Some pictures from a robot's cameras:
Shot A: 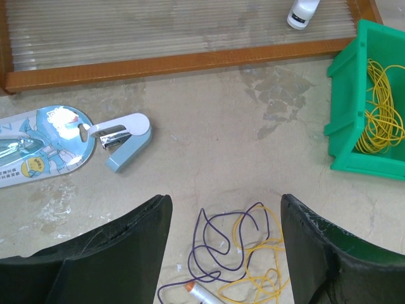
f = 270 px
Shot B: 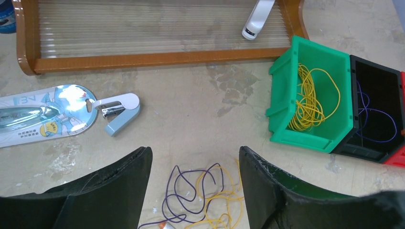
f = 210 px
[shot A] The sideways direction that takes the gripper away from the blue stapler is right.
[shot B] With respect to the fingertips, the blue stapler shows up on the left side of the frame.
